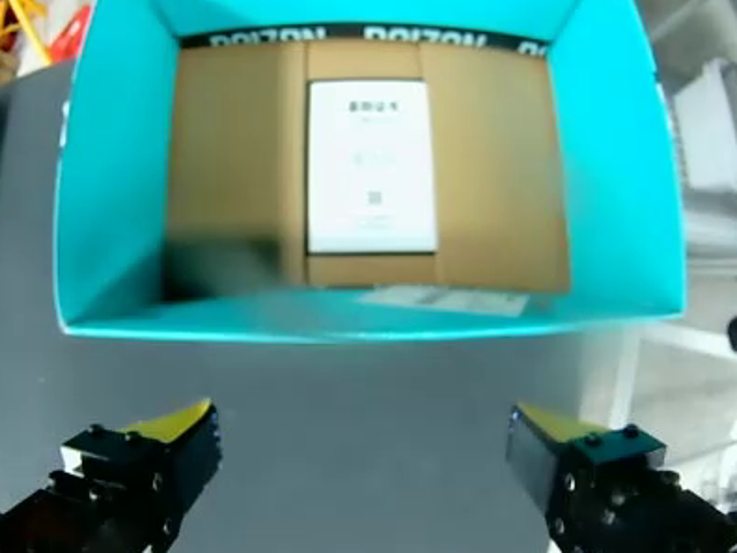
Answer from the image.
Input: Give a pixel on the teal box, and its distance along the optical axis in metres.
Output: (x=114, y=167), 0.249 m
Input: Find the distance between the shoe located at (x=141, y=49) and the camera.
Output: I don't see the shoe anywhere in the frame.
